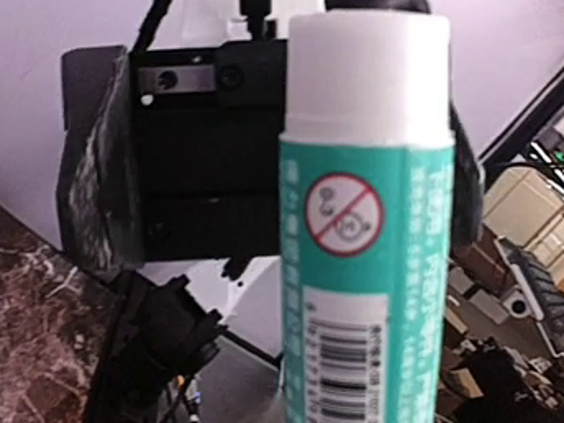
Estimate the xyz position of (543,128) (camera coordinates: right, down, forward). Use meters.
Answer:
(0.368, -0.114, 0.728)

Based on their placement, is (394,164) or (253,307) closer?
(394,164)

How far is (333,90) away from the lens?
0.217 feet

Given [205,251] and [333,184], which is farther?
[205,251]

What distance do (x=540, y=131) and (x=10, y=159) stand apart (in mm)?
734

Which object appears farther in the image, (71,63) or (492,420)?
(492,420)

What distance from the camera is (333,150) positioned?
67mm

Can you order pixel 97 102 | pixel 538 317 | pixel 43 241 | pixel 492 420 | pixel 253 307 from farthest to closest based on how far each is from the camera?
pixel 492 420, pixel 253 307, pixel 43 241, pixel 538 317, pixel 97 102

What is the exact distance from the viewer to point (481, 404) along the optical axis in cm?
328.2

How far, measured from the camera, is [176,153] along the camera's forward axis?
0.17m

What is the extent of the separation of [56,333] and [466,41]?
61.4 cm

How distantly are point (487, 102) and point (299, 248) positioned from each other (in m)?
0.72

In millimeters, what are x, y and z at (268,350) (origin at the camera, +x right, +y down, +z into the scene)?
(-24, 220, 880)

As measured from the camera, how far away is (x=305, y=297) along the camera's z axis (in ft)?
0.24

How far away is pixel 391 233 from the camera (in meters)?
0.07

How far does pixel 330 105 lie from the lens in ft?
0.22

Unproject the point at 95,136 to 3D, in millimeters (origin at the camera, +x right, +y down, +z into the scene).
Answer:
(-39, -15, 114)

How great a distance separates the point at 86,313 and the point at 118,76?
1.856 feet

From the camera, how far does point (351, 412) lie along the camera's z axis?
75 mm

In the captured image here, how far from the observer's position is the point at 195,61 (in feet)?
0.56

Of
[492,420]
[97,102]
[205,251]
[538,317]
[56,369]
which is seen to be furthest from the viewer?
[492,420]

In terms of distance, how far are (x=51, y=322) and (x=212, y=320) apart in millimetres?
197

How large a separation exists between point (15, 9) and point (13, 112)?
0.13 meters
